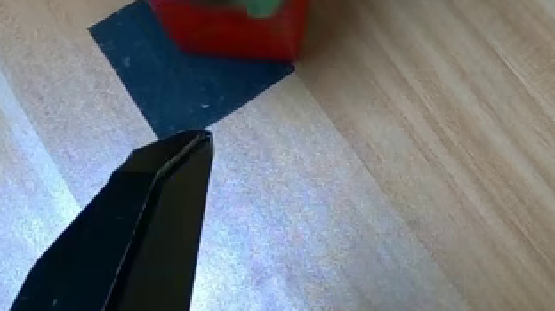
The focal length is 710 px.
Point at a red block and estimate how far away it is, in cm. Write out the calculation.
Position in the image: (233, 25)
Edge pixels: (168, 32), (307, 12)
Size in pixels = √((307 − 168)² + (32 − 12)²) = 140 px
Real size ≈ 4.3 cm
Distance = focal length × real size ÷ size in pixels = 710 × 4.3 ÷ 140 = 21.8 cm
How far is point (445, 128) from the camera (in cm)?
21.9
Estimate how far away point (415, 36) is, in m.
0.23
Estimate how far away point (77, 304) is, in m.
0.08
